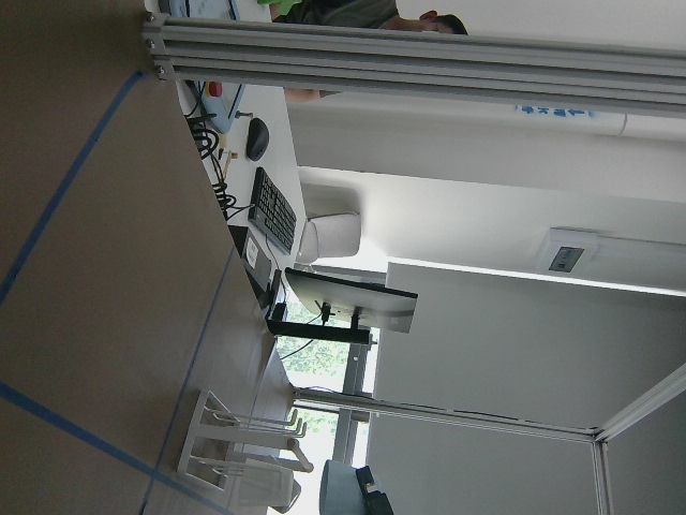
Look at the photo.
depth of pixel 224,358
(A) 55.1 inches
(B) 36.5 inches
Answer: B
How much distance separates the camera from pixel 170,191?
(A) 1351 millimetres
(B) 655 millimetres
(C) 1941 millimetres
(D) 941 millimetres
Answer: B
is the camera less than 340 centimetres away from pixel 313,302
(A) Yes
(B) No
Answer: A
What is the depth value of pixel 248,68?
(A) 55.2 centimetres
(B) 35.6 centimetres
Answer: A
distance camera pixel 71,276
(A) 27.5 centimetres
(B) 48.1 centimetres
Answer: B
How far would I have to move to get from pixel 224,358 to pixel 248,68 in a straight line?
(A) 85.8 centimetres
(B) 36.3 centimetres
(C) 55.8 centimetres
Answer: C
